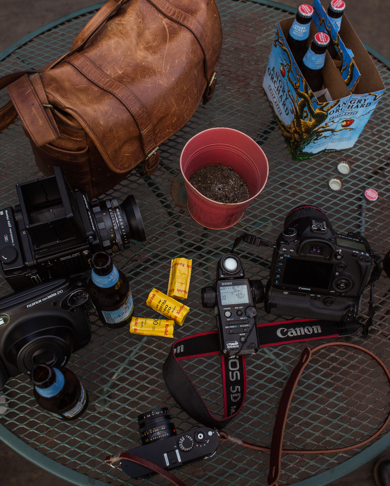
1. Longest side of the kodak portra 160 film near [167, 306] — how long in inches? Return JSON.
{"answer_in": 2.9}
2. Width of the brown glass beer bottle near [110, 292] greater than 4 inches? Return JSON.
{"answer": false}
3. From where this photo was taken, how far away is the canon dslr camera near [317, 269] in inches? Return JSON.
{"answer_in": 31.2}
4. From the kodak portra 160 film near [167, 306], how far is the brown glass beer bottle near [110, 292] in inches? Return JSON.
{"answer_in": 5.4}
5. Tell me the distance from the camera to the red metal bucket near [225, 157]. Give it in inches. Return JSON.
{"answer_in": 34.7}
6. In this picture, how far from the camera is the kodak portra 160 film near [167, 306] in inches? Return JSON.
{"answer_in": 32.8}
